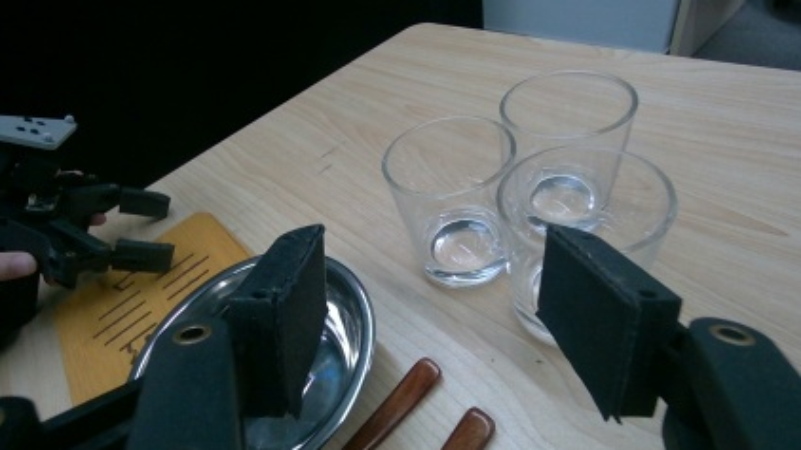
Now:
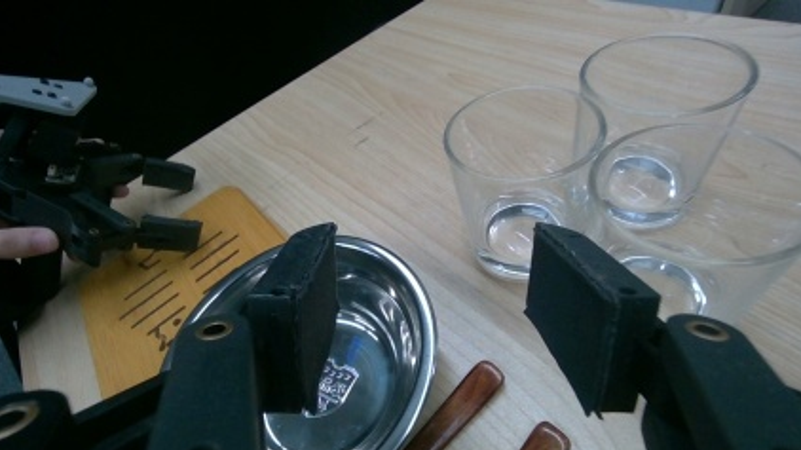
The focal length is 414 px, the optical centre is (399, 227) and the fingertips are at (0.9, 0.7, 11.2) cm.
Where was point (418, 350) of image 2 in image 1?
[358, 351]
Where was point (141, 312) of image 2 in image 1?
[114, 330]
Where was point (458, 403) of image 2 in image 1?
[400, 396]
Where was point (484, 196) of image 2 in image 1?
[429, 214]
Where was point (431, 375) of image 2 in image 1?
[367, 371]
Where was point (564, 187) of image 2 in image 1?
[495, 203]
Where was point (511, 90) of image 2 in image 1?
[440, 120]
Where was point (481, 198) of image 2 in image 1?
[424, 216]
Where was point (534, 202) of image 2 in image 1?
[473, 217]
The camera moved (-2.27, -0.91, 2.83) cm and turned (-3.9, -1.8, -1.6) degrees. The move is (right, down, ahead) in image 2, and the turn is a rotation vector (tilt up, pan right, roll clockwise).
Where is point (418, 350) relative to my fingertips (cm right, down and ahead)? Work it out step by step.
Match in image 1: (358, 351)
Lens distortion: small
Without the rotation = (358, 351) rotated by (3.9, 1.8, 1.6) degrees = (369, 320)
Disparity in x = 369 - 418 = -49 px
Pixels from centre = 369 - 399 = -30 px
Depth = (focal length × move right - pixels from centre × move ahead) / disparity = (414 × (-2.27) - (-30) × 2.83) / (-49) = (-939.78 - (-84.9)) / (-49) = -854.88 / (-49) = 17.4 cm
Right of the camera = (x - centre x) × depth / focal length = (418 - 399) × 17.4 / 414 = 0.8 cm
Down from the camera = (y - centre y) × depth / focal length = (350 - 227) × 17.4 / 414 = 5.2 cm
From the fingertips = (right, down, depth) - fingertips = (0.8, 5.2, 17.4) - (0.9, 0.7, 11.2) = (-0.1, 4.5, 6.2) cm
If I closed now, would that point be between the fingertips? no
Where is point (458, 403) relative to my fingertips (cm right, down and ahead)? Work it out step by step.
Match in image 1: (400, 396)
Lens distortion: small
Without the rotation = (400, 396) rotated by (3.9, 1.8, 1.6) degrees = (409, 364)
Disparity in x = 409 - 458 = -49 px
Pixels from centre = 409 - 399 = 10 px
Depth = (focal length × move right - pixels from centre × move ahead) / disparity = (414 × (-2.27) - 10 × 2.83) / (-49) = (-939.78 - 28.3) / (-49) = -968.08 / (-49) = 19.8 cm
Right of the camera = (x - centre x) × depth / focal length = (458 - 399) × 19.8 / 414 = 2.8 cm
Down from the camera = (y - centre y) × depth / focal length = (403 - 227) × 19.8 / 414 = 8.4 cm
From the fingertips = (right, down, depth) - fingertips = (2.8, 8.4, 19.8) - (0.9, 0.7, 11.2) = (1.9, 7.7, 8.6) cm
If I closed now, would that point be between the fingertips? no
